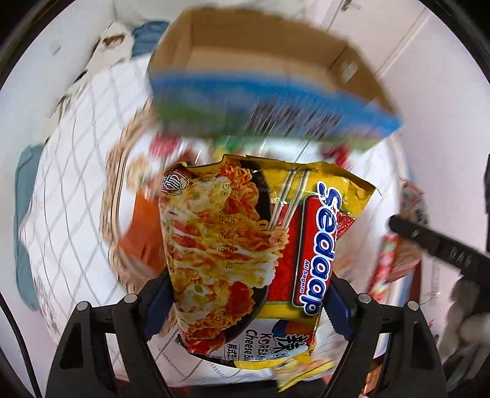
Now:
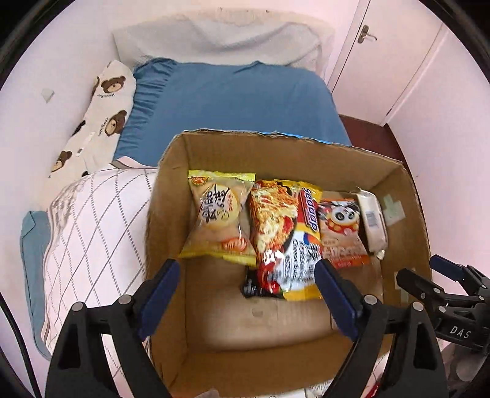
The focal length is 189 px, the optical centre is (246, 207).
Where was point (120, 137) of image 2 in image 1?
hidden
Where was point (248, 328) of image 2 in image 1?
hidden
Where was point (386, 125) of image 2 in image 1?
hidden
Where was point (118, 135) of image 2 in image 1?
hidden
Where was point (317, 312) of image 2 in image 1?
hidden
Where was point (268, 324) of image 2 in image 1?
hidden
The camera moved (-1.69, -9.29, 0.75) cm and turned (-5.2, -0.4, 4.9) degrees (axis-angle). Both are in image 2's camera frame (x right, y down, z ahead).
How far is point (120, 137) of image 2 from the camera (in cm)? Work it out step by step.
Match in image 1: hidden, so can't triangulate
Estimated depth ≈ 74.7 cm
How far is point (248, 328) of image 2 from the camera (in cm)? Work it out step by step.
Match in image 1: hidden, so can't triangulate
Estimated depth ≈ 20.4 cm
